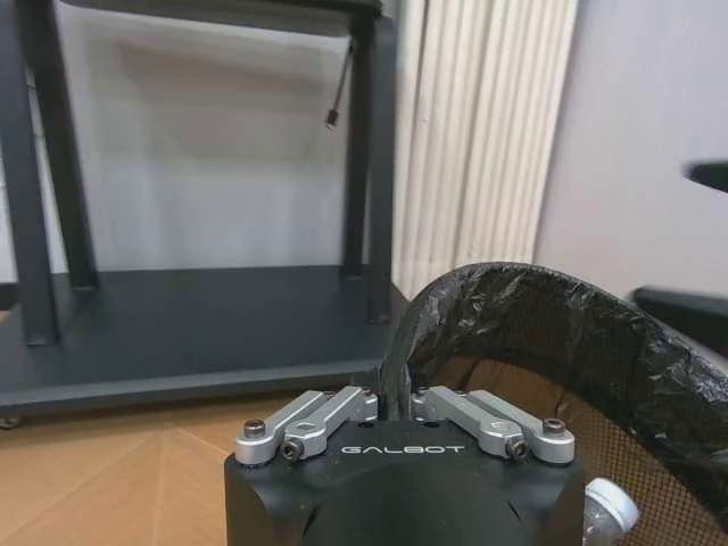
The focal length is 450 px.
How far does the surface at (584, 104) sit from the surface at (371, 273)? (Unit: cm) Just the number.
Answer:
60.2
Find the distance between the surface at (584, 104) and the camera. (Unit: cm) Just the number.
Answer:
94.4
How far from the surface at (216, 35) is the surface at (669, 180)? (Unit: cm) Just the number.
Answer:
87.6
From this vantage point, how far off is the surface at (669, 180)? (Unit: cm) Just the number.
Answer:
78.6
